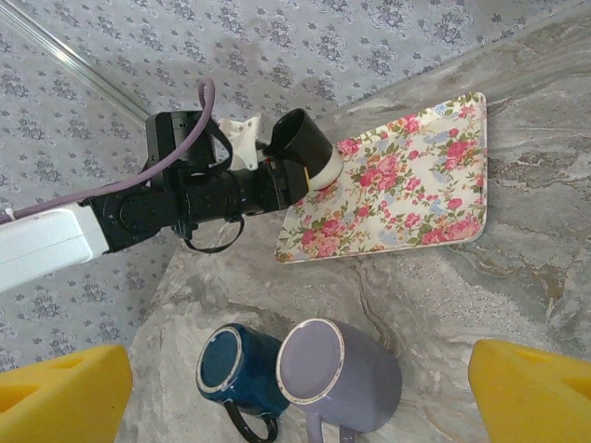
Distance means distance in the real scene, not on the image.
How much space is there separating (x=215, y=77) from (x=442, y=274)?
0.588 metres

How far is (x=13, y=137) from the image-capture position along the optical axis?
68.8cm

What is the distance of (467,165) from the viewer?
16.12 inches

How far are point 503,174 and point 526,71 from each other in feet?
0.503

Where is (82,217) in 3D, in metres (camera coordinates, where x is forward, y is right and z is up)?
(0.329, -0.194, 0.004)

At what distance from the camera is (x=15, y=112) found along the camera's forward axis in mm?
696

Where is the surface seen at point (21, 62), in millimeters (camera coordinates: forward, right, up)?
(715, -542, 314)

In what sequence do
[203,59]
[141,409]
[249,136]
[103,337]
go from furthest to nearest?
[103,337] > [203,59] > [141,409] > [249,136]

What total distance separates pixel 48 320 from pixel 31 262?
0.474 m

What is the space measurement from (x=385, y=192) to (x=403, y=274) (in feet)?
0.406

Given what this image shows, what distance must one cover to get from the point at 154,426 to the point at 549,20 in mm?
773

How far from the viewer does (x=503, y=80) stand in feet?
1.468

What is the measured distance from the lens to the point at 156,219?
1.202ft

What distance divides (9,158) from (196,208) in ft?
1.727

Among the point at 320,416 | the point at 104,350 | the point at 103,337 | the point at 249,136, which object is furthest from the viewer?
the point at 103,337

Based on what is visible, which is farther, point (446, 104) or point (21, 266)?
point (446, 104)

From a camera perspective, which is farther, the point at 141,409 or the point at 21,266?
the point at 141,409

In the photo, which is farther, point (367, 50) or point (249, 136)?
point (367, 50)

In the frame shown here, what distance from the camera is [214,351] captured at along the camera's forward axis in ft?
1.313

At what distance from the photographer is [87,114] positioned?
2.594 feet

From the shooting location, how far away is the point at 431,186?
0.428m

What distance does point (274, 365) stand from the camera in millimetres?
390

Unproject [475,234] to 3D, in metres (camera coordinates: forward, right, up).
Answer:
(0.348, 0.173, -0.013)
